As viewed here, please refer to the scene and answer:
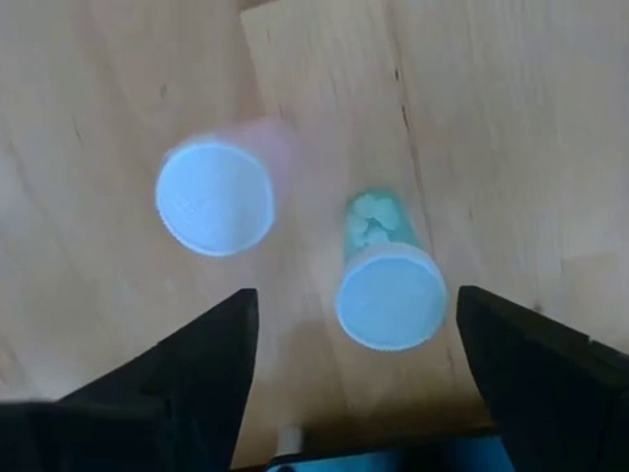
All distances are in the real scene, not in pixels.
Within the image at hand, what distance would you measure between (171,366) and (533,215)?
137 mm

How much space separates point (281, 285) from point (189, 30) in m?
0.097

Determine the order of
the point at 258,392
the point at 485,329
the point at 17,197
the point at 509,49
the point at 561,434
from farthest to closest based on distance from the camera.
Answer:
the point at 258,392, the point at 17,197, the point at 509,49, the point at 485,329, the point at 561,434

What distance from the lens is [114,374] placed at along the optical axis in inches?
2.47

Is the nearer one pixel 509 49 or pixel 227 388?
pixel 227 388

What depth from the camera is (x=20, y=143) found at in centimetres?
15.6

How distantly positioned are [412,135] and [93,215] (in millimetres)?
124

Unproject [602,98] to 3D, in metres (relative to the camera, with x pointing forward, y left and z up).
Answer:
(0.136, -0.095, 0.045)

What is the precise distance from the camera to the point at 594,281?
6.26 inches

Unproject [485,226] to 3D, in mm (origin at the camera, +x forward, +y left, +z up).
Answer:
(154, -63, 4)

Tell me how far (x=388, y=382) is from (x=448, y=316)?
0.040 metres

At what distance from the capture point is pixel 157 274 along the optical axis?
17.2 centimetres

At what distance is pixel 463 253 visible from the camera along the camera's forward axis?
0.522 feet

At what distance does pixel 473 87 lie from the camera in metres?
0.138

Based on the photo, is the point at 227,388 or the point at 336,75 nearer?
the point at 227,388

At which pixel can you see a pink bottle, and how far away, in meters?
(219,196), 0.092 meters

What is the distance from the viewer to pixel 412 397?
0.185 metres

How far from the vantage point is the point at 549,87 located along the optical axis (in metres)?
0.136
